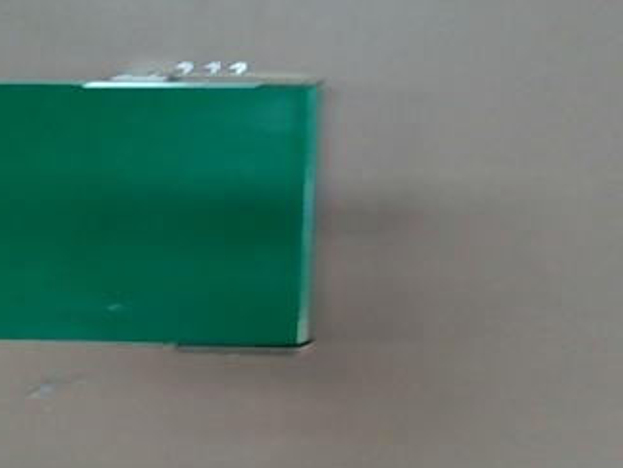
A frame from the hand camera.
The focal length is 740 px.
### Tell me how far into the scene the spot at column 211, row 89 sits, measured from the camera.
Close to 0.400 meters.

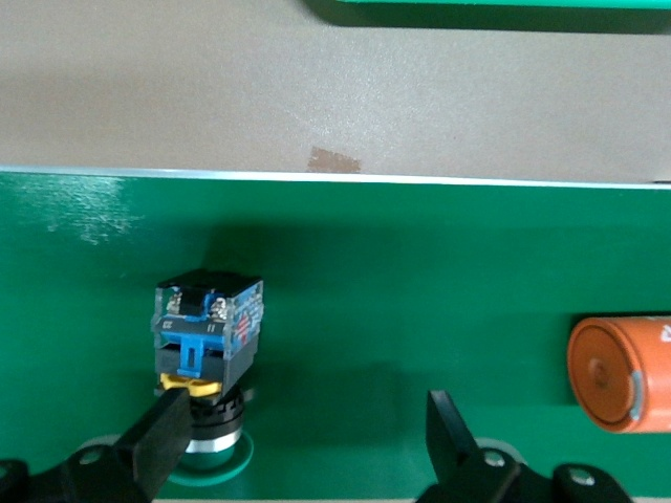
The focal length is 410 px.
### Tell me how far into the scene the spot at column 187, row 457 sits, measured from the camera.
Close to 0.163 meters.

